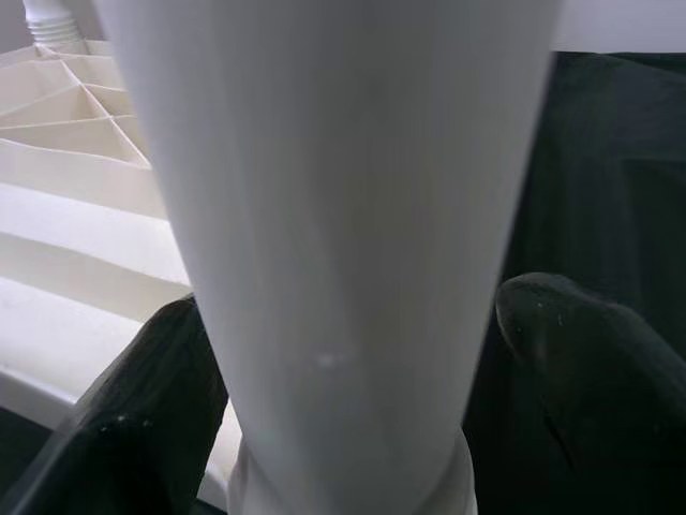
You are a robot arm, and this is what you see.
what is distance of the point at (239,102) to the camera
Give it in mm.
Answer: Depth: 59 mm.
Estimate the distance between the camera and the point at (565,352). Give it in mm.
Answer: About 73 mm from the camera.
Report the depth value at the point at (239,475). Give it in mm.
Answer: It's 73 mm away.
Distance of the point at (329,480) from the lens, in mm?
Answer: Maybe 64 mm.
Depth to the point at (555,379), please. Give it in mm.
Answer: Looks like 76 mm.
From this vantage point, how far off is the point at (77,413), in mm?
Answer: 59 mm or so.
